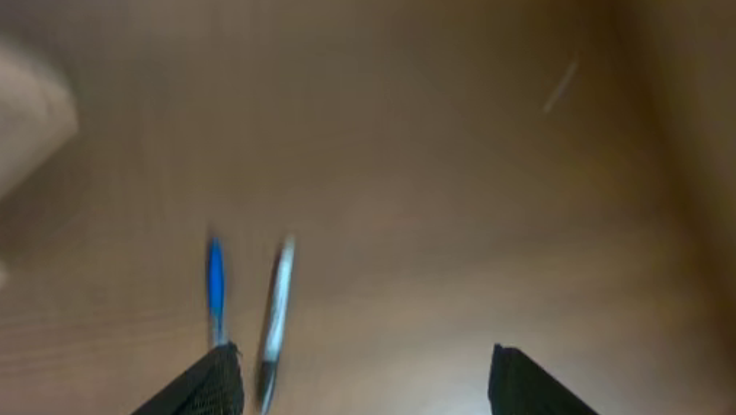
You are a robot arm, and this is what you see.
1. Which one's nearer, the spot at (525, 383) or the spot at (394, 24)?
spot at (525, 383)
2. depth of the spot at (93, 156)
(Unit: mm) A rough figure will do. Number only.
410
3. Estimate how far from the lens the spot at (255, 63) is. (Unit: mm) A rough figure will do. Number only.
456
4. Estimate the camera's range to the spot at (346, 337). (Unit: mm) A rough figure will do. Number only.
418
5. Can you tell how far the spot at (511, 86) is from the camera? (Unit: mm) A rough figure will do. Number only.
504
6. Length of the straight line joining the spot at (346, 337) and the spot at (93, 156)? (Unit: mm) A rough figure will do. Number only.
273
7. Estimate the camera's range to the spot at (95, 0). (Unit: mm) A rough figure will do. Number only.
440
